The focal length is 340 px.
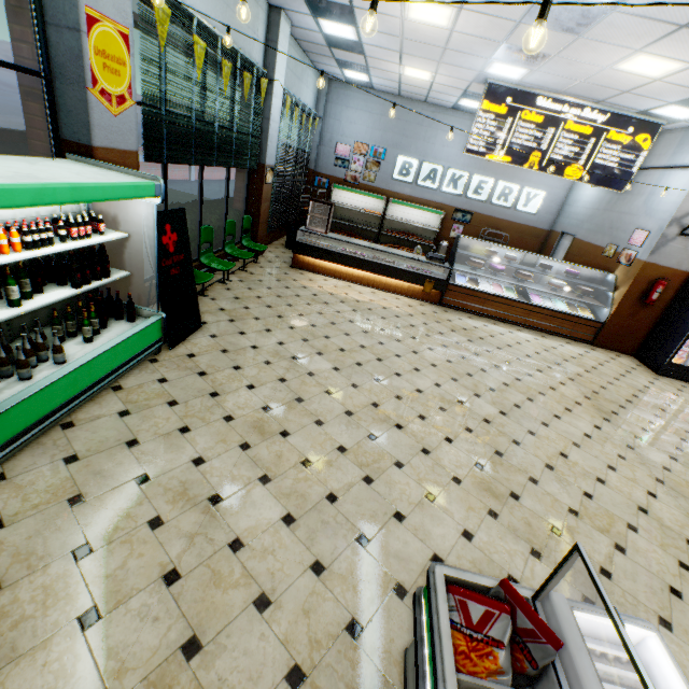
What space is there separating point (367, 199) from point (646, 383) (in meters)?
10.0

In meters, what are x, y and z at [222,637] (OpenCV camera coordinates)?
(-0.73, 1.76, 2.07)

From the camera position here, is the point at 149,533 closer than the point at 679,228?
Yes

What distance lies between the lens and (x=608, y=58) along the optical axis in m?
5.49

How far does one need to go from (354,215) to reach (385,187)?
150 cm

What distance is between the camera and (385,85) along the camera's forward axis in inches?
416

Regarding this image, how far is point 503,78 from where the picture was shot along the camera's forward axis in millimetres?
7473

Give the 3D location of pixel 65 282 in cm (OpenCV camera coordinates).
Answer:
(-267, -59, 330)

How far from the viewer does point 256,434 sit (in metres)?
3.57

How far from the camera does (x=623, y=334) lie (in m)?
8.56

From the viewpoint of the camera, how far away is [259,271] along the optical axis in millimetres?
8133

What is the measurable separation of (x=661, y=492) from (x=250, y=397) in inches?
202

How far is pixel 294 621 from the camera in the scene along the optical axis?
7.28ft

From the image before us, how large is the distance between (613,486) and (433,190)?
11149mm

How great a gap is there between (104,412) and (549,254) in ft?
44.5

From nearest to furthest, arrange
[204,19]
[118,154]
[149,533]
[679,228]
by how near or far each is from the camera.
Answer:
[149,533], [118,154], [204,19], [679,228]

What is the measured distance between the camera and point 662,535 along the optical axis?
11.8ft

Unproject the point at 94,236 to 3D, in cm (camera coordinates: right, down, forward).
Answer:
(-250, -108, 344)

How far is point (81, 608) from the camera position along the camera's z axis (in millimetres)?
2041

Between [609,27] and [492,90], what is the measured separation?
11.4 ft

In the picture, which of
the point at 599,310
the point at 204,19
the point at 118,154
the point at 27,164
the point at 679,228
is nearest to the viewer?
the point at 27,164

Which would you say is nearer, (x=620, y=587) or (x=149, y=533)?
(x=149, y=533)

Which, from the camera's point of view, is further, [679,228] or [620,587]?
[679,228]
